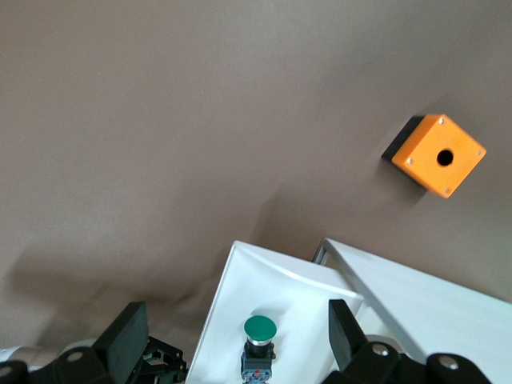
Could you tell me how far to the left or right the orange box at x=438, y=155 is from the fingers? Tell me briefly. Roughly 23.4 centimeters to the right.
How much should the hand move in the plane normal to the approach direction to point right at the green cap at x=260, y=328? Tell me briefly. You'd move 1.5 centimeters to the right and 11.9 centimeters down.
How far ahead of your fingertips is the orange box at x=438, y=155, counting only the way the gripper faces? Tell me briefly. It's 22.2 centimeters.
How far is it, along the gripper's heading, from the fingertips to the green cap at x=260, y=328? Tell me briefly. It's 18.1 centimeters.
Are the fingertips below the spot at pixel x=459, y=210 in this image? Yes.
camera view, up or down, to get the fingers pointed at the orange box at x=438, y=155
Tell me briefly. In the picture, up.
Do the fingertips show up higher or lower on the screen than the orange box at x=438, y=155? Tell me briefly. The fingertips are lower in the frame.
